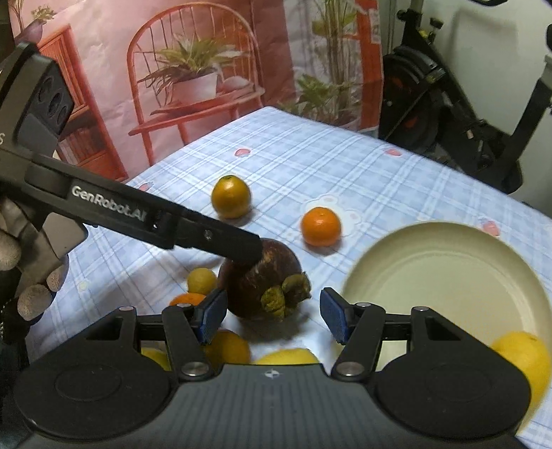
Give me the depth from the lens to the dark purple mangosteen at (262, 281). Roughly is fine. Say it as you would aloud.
fifteen centimetres
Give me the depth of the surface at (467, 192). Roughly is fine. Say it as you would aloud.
twenty-six centimetres
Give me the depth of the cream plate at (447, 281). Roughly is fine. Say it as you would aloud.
eighteen centimetres
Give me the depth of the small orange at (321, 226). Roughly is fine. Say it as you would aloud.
twenty-two centimetres
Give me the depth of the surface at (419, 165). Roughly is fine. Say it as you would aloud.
thirty-two centimetres
